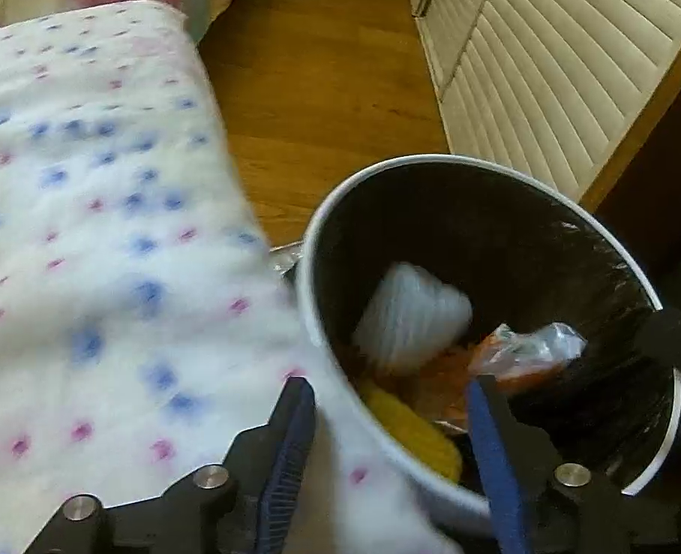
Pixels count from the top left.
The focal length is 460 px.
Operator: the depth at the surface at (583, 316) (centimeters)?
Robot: 26.5
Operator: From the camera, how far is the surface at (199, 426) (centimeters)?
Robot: 13.4
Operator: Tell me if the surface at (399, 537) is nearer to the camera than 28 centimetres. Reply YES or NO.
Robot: YES
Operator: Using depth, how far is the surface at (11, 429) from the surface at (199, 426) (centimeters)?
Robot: 6.4
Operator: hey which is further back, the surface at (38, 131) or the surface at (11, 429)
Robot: surface at (38, 131)
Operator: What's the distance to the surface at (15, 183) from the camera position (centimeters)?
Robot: 17.3
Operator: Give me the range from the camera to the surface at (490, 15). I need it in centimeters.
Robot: 101.8
